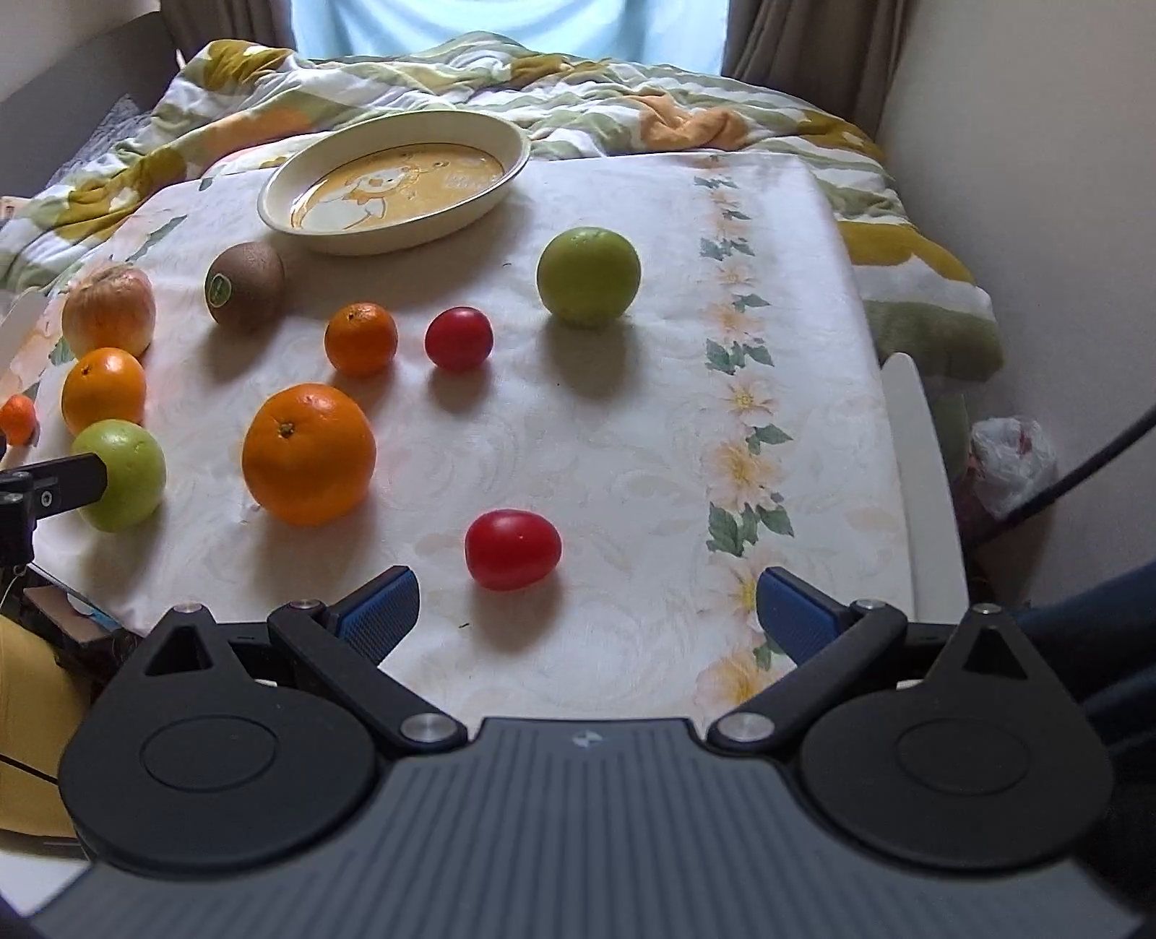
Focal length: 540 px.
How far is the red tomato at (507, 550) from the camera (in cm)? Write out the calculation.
Real size ≈ 3.5 cm
Edge pixels: (464, 550), (562, 550)
Size in the image = 562 - 464 = 98 px
Distance from the camera = focal length * real size / size in the image = 540 * 3.5 / 98 = 19.3 cm
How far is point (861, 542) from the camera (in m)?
0.201
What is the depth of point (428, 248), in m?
0.311
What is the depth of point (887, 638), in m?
0.072
